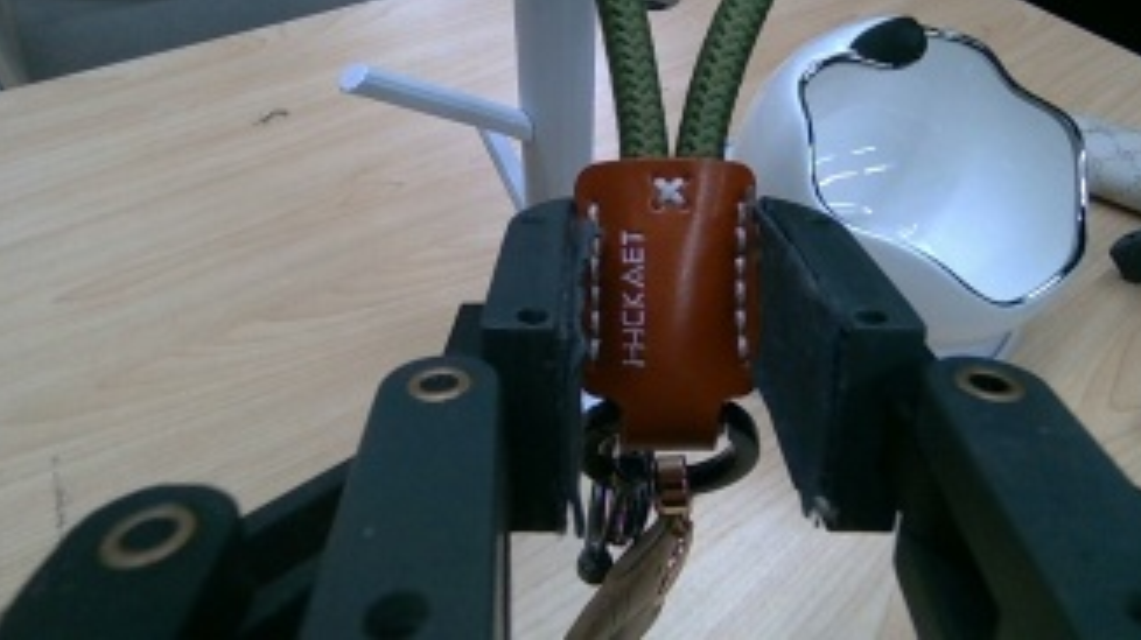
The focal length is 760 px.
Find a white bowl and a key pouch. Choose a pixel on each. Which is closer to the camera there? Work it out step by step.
White bowl: at (897, 138), depth ≈ 34.0 cm
Key pouch: at (670, 316), depth ≈ 9.4 cm
Depths: 9.4 < 34.0
Closer to the camera: key pouch
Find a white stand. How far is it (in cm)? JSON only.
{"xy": [561, 113], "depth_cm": 20.0}
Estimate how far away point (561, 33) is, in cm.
18.7
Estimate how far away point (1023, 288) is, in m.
0.270
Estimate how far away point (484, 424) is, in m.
0.065
